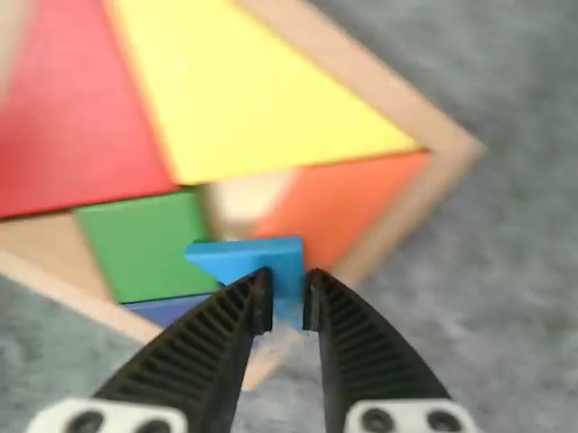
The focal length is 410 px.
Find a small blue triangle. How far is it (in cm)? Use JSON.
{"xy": [248, 254], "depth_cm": 12.6}
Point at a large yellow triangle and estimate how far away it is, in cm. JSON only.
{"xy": [245, 89], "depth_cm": 10.7}
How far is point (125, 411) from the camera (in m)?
0.07
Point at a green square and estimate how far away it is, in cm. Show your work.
Location: (144, 244)
Endpoints: (96, 257), (206, 240)
Size in pixels = sqrt((206 - 96)^2 + (257 - 240)^2) = 111 px
Real size: about 3.6 cm
Depth = focal length * real size / size in pixels = 410 * 3.6 / 111 = 13.3 cm
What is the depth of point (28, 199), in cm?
12.3
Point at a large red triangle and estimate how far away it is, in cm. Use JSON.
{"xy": [72, 136], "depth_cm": 11.4}
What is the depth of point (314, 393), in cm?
17.0
